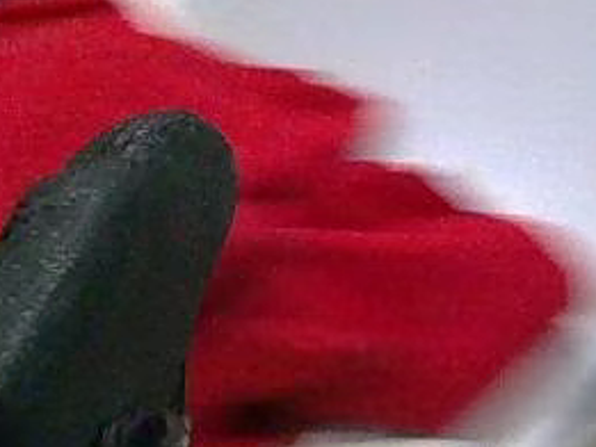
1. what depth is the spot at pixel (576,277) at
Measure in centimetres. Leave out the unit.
26.0
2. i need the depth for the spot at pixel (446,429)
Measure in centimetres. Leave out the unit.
23.9
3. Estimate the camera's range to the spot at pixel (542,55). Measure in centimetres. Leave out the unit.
39.9
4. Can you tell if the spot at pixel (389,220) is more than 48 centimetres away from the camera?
no
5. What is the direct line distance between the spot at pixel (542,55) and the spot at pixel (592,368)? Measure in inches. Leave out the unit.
7.2
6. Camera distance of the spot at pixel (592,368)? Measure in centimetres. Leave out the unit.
25.6
